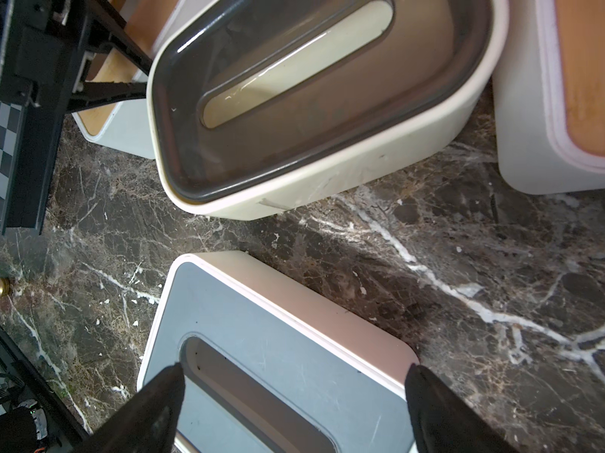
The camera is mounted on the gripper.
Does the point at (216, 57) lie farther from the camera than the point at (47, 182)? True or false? False
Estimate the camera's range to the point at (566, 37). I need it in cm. 10.7 cm
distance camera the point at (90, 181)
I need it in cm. 31.0 cm
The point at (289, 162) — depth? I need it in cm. 13.6 cm
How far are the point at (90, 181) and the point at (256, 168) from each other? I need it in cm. 29.5 cm
